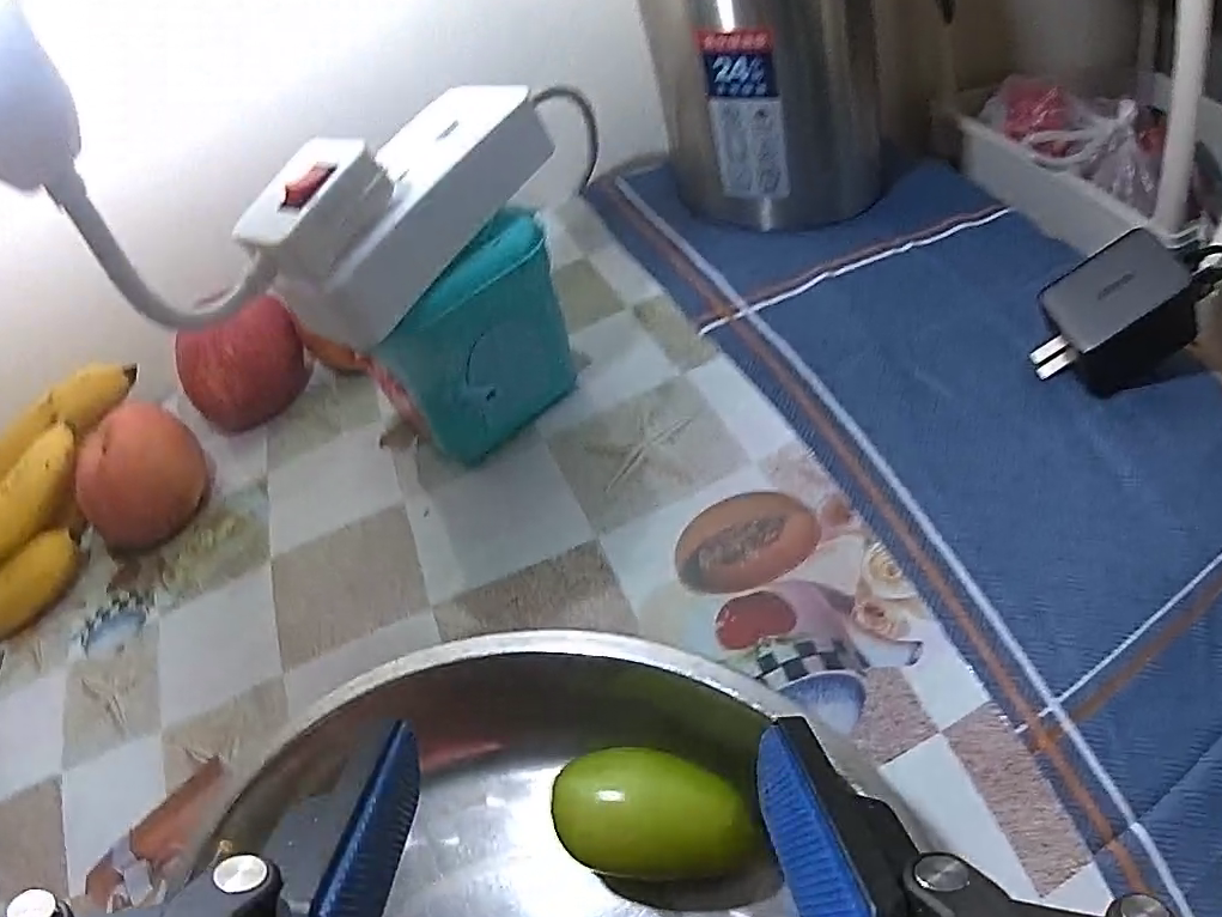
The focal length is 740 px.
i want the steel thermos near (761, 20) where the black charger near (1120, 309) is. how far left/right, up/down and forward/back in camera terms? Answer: right 5.1 inches / down 6.1 inches / back 2.0 inches
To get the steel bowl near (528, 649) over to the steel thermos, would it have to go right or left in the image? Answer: right
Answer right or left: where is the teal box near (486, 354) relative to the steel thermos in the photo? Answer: left
